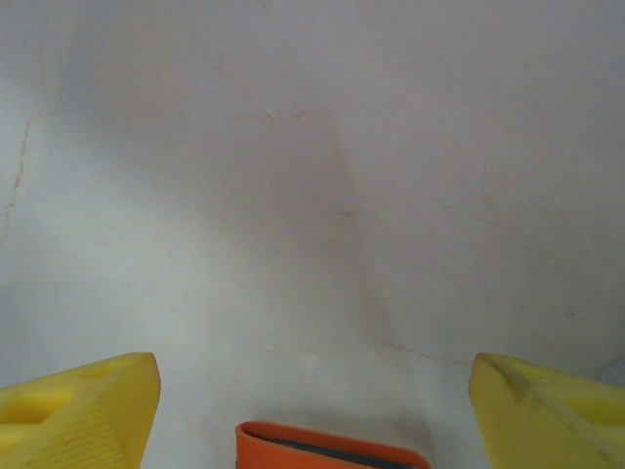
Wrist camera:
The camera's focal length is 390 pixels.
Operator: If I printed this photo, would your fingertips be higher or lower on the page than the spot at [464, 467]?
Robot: higher
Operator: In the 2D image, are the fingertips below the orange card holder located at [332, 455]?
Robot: no
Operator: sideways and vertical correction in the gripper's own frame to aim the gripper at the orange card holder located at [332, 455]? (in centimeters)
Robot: right: 0.5 / down: 4.3
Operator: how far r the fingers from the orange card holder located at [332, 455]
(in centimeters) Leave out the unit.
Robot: 4.4
